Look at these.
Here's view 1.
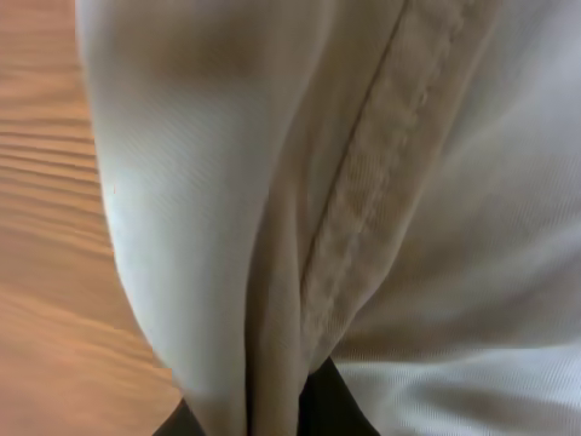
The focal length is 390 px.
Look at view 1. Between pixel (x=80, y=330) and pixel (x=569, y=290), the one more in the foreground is pixel (x=569, y=290).
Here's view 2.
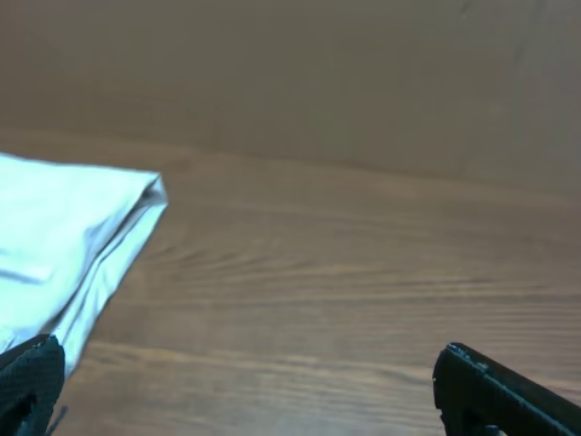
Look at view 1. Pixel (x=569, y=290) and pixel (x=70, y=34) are 8.0 inches apart.
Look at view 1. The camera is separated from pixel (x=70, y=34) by 6.4 inches.
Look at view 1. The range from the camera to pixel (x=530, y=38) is 4.2 inches.
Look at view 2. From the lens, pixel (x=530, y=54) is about 22.0 inches away.
